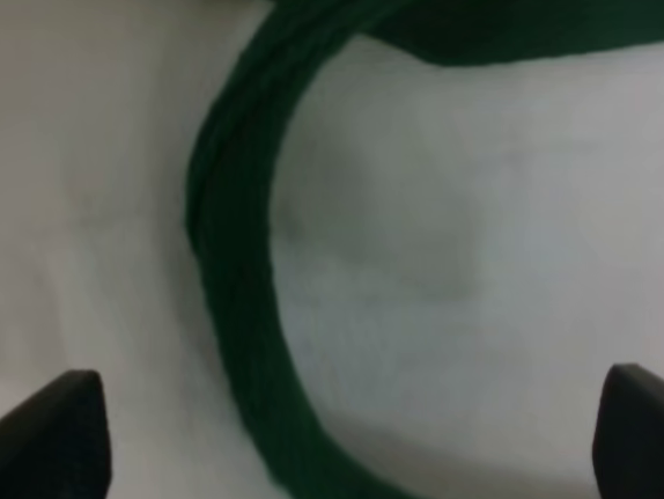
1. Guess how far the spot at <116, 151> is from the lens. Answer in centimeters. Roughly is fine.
15
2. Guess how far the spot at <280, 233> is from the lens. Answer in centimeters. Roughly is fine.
16
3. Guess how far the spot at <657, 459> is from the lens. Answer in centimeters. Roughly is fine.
10
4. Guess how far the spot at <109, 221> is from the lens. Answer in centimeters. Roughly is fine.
16
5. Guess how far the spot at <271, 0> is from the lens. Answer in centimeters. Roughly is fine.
15
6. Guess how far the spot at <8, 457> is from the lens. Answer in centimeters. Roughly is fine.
9
